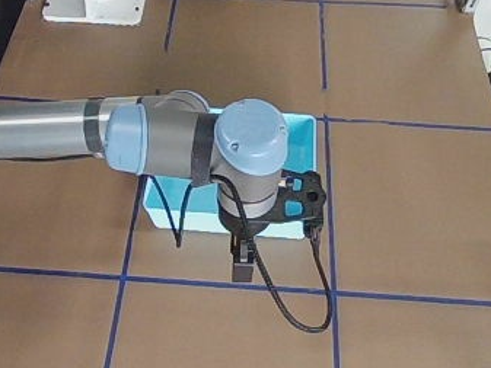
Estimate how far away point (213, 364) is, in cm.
93.5
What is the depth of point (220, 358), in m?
0.940
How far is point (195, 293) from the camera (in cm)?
100.5
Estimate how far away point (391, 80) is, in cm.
130.8
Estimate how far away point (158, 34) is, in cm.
138.9
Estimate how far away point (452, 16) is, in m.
1.430
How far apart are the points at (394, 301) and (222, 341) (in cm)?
32.7
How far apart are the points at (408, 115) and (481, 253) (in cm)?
34.4
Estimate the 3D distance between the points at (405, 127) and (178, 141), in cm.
80.6
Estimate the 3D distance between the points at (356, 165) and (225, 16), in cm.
54.4
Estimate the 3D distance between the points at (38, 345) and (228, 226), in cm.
50.0
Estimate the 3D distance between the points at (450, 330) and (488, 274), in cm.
14.3
